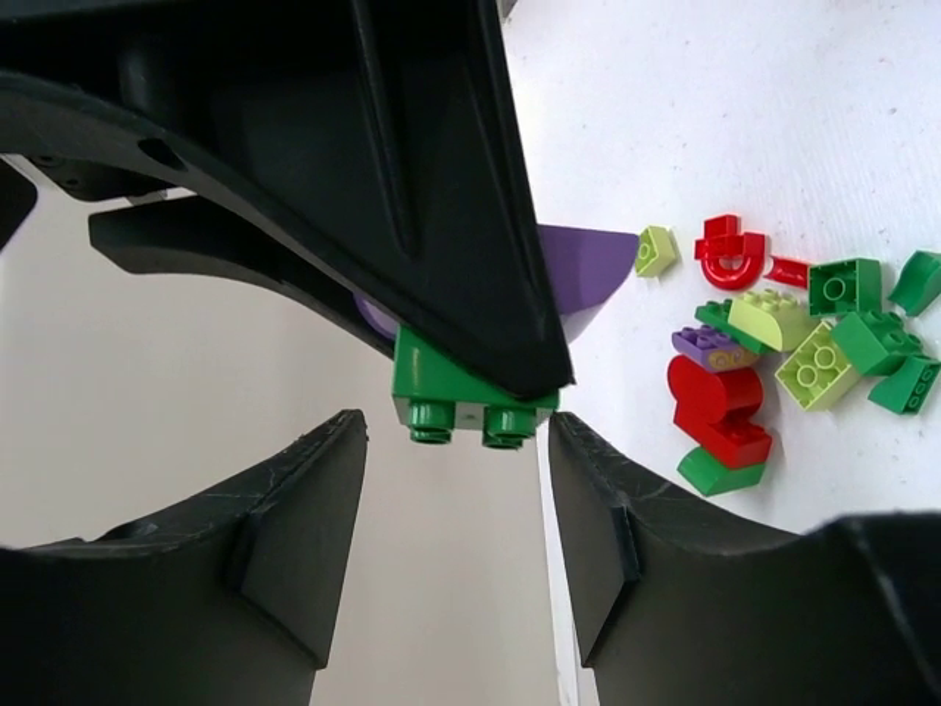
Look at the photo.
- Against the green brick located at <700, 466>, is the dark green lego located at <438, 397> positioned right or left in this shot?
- Left
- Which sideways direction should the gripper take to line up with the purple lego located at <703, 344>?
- Right
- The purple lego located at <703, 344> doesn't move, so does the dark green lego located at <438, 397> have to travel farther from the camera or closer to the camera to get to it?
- Farther
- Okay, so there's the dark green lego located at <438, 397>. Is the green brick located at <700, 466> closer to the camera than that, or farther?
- Farther
